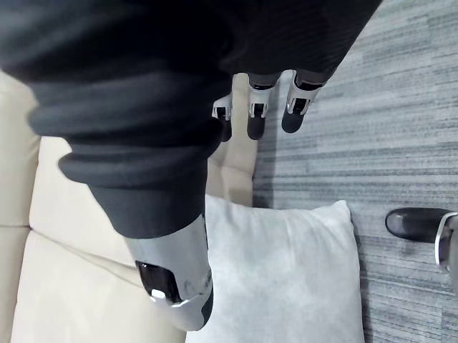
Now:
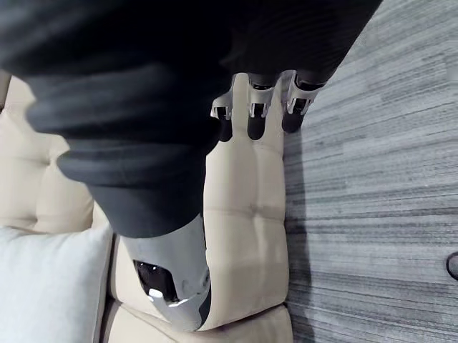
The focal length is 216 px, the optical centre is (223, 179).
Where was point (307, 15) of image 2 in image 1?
on the gripper
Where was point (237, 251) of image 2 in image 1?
hidden
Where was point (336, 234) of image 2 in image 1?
[301, 191]
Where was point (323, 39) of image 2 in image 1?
on the gripper
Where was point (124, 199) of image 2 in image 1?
on the gripper
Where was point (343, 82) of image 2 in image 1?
hidden
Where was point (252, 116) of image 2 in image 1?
on the gripper
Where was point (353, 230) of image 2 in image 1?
[317, 187]
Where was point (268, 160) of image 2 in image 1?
[243, 112]
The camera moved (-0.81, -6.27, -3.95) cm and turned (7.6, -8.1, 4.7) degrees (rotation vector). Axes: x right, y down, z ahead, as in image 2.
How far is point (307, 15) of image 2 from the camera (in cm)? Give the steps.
Match in image 1: it moves with the camera, so can't triangulate
Depth: about 5.8 cm
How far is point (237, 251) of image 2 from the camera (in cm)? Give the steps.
Match in image 1: hidden, so can't triangulate
Depth: about 51.1 cm
